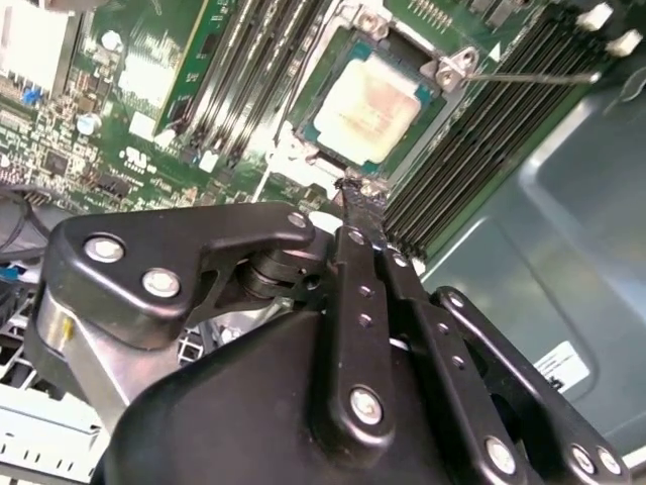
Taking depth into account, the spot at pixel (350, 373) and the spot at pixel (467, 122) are 0.179 m apart.
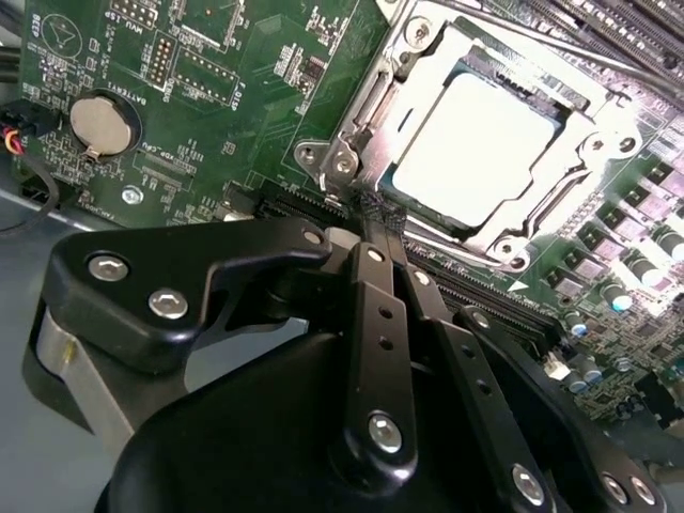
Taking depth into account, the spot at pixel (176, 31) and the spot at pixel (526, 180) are 0.123 m apart.
